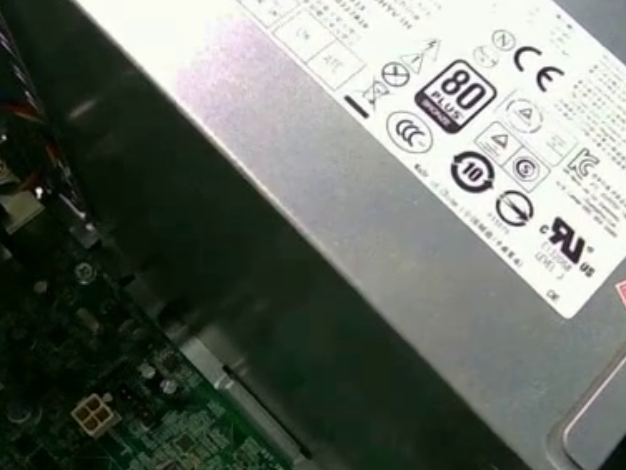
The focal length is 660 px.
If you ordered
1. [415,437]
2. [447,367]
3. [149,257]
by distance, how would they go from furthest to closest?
1. [149,257]
2. [415,437]
3. [447,367]

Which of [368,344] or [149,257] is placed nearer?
[368,344]

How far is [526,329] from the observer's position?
92mm

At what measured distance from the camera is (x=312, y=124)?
0.100 m

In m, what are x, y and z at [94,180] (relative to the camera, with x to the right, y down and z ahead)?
(-0.061, -0.015, 0.185)

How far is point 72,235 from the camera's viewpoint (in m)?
0.236

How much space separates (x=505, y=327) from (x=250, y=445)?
0.480 ft

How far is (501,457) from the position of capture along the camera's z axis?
9.1 centimetres

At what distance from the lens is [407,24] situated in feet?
0.356

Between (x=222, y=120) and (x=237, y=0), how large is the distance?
0.069 ft

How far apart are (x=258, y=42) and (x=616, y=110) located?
59 millimetres

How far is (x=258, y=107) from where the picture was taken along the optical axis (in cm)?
10.0

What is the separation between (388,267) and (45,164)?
13.0 centimetres

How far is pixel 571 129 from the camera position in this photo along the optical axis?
10.6 cm

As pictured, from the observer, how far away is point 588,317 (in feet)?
0.310

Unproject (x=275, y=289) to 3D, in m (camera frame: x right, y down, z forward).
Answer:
(-0.007, 0.010, 0.122)

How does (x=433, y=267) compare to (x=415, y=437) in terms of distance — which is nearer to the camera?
(x=433, y=267)

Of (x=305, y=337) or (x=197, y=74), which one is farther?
(x=305, y=337)

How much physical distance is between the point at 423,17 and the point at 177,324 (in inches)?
6.21

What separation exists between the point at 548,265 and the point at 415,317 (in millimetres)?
22

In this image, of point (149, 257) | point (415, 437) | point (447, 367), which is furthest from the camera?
point (149, 257)

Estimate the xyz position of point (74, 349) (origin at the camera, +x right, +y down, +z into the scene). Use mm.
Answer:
(-81, 39, 220)

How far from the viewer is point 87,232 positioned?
24.5 centimetres
